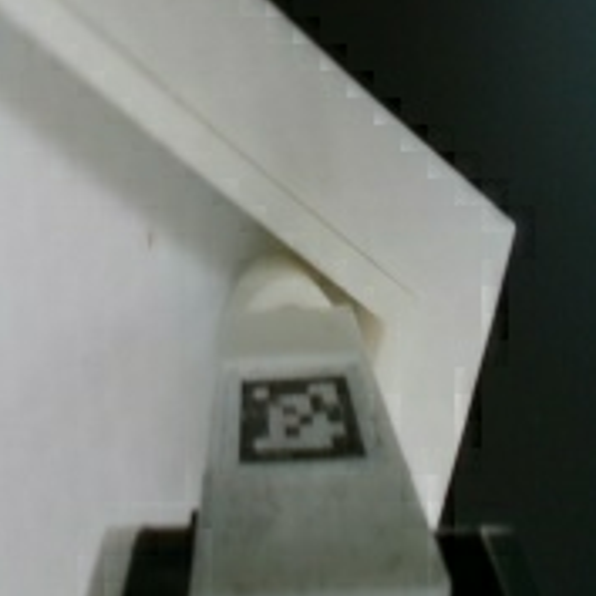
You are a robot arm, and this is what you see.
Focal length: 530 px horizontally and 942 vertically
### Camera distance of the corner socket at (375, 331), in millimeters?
About 138 millimeters

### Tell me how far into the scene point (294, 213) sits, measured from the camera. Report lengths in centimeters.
About 12.9 centimeters

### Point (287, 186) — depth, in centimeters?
About 12.8 centimeters

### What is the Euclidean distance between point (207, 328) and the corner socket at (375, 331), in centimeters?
About 4.9 centimeters

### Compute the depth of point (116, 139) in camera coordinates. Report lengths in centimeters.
About 14.4 centimeters

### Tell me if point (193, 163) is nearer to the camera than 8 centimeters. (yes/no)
No

